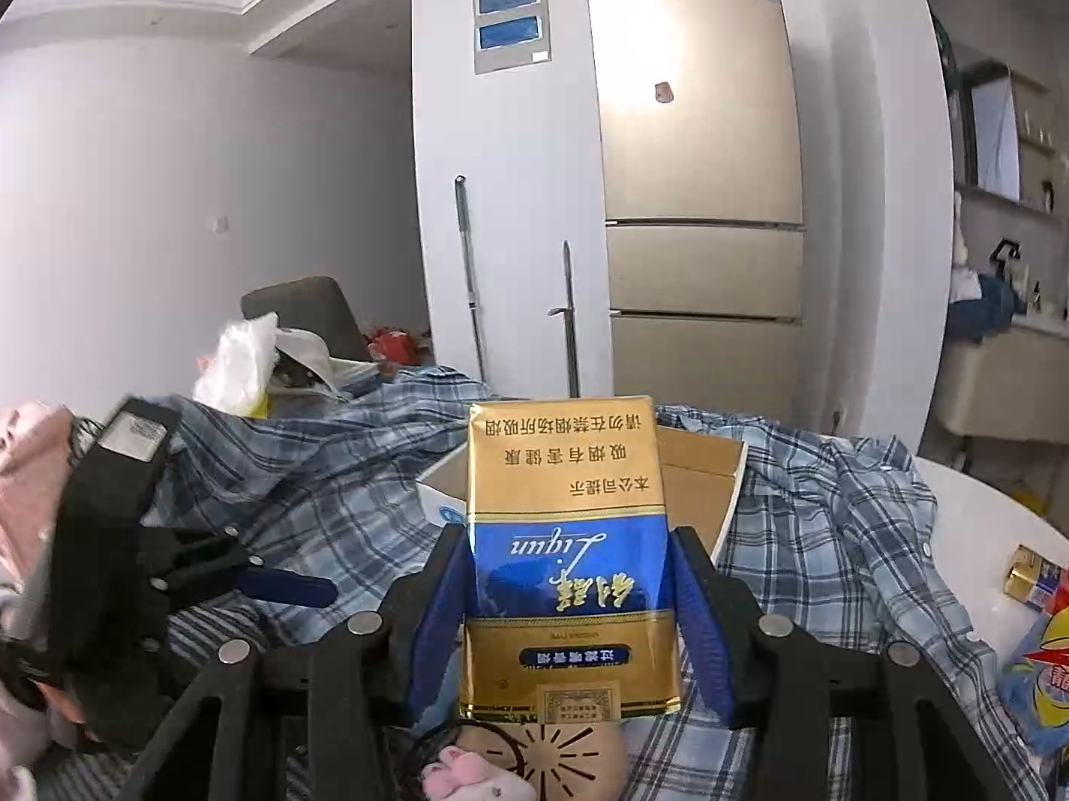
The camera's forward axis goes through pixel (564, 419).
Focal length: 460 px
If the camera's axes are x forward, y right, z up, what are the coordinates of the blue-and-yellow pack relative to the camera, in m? 0.099, 0.002, -0.051
